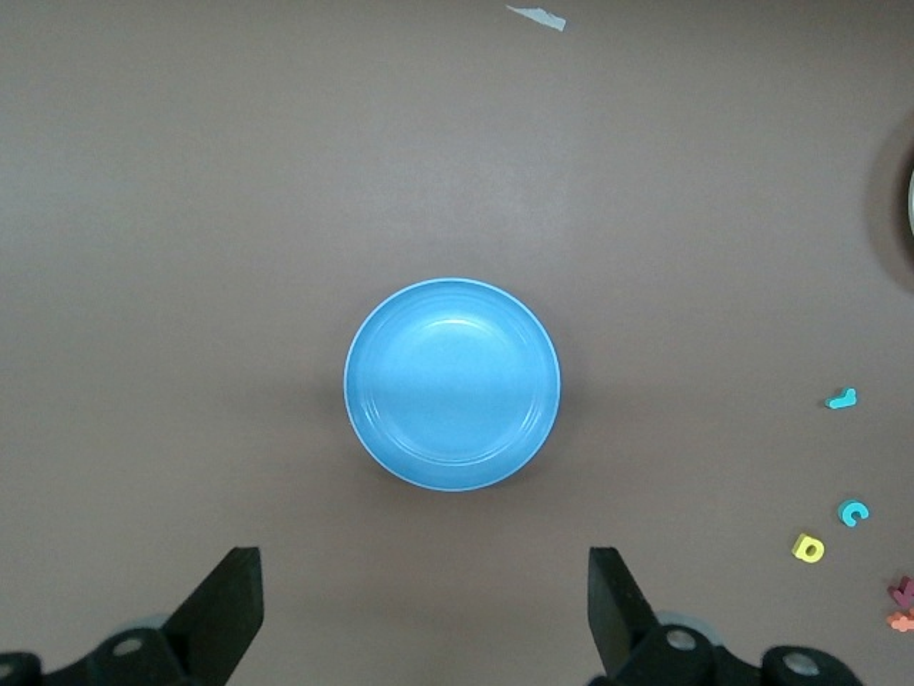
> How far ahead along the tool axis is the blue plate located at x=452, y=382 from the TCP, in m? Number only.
0.360
